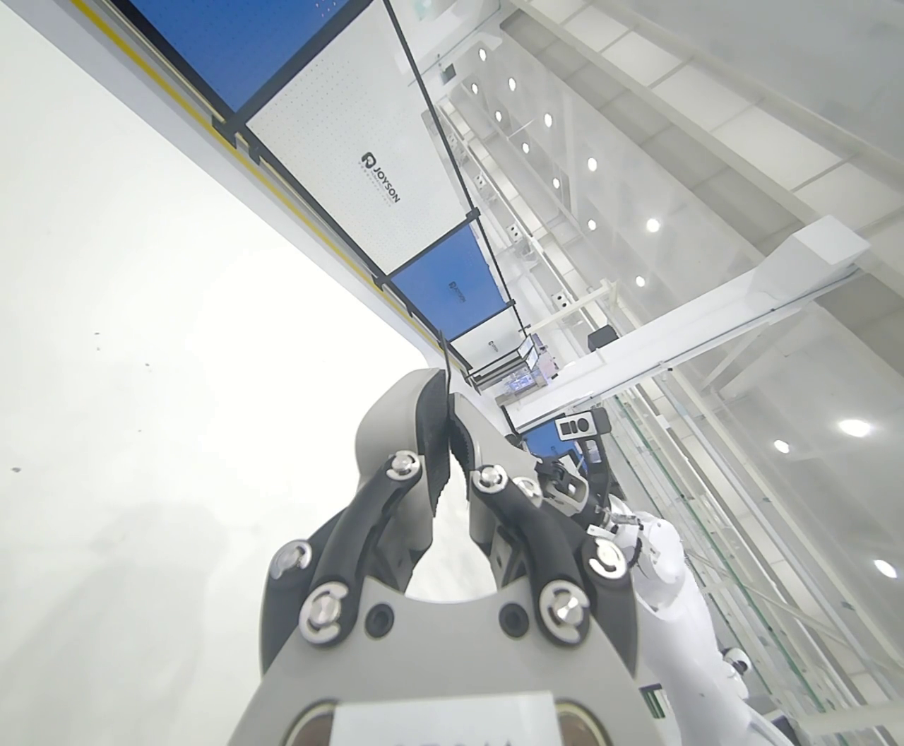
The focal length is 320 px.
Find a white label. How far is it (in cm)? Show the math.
Pixel: (510, 718)
Opposite edges: (334, 718), (556, 718)
Span in the image = 556 - 334 = 222 px
True span ~ 3.4 cm
Depth = focal length * true span / span in the image = 320 * 3.4 / 222 = 4.9 cm
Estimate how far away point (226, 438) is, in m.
0.240
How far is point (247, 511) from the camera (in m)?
0.227
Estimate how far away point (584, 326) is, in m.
4.908
